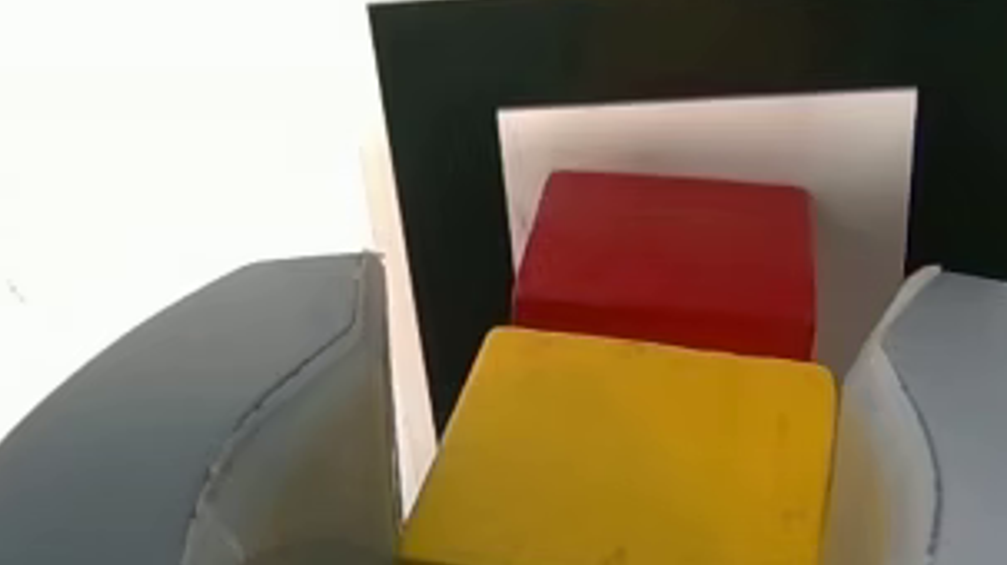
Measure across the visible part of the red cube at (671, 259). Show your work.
Physical size ≈ 4.0 cm
Edge pixels: (525, 244), (816, 274)
Size in pixels = √((816 − 525)² + (274 − 244)²) = 293 px
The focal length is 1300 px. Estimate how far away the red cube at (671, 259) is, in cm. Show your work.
Depth = focal length × physical size ÷ size in pixels = 1300 × 4.0 ÷ 293 = 17.7 cm
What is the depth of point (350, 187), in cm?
21.6
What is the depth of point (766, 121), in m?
0.193
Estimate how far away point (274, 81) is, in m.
0.208
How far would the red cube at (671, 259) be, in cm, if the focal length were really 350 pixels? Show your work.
Depth = focal length × physical size ÷ size in pixels = 350 × 4.0 ÷ 293 = 4.8 cm
